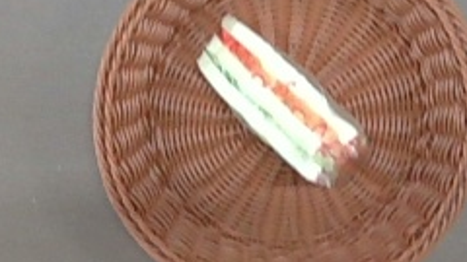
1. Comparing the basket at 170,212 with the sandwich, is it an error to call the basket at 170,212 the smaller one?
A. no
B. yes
B
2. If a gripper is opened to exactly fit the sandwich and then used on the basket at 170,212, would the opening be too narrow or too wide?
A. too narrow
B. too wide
A
